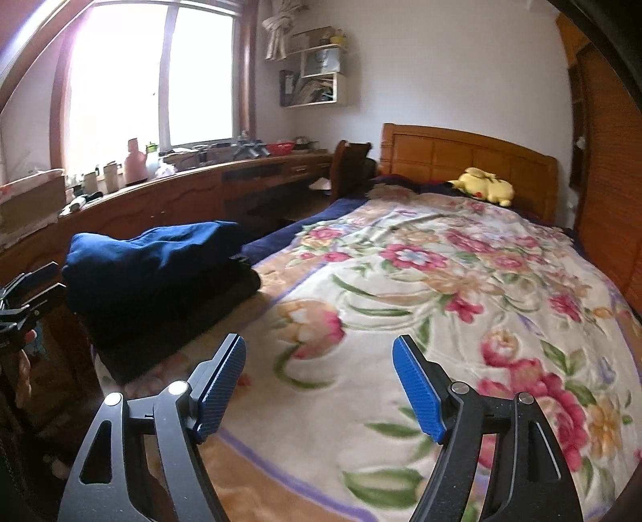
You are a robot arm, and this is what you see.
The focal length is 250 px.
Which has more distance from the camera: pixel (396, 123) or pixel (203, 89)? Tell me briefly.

It's pixel (396, 123).

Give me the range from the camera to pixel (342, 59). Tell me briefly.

Pixel (342, 59) sits about 144 cm away.

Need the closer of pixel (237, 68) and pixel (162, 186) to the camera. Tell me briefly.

It's pixel (162, 186).

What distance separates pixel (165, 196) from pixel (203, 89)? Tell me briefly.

roughly 98 cm

